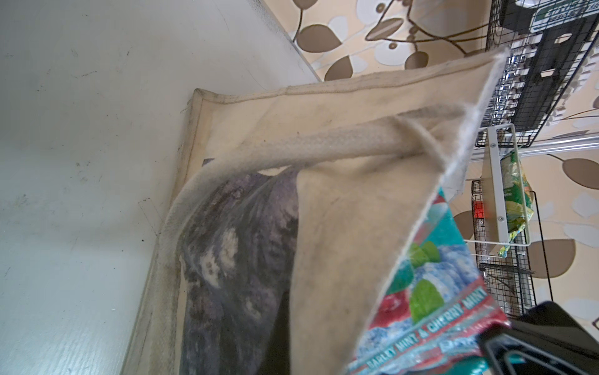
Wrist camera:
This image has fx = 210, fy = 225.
Find the distance between the surface at (241, 326) and the camera. Tell me briefly.
Answer: Maybe 12.3 centimeters.
How far into the scene is the surface at (83, 257), counting from the camera? Tell me briefly.
Answer: Roughly 19.1 centimeters from the viewpoint.
At what distance from the camera does the surface at (143, 116) appear? Tell me briefly.
Answer: The camera is 23.5 centimeters from the surface at (143, 116).
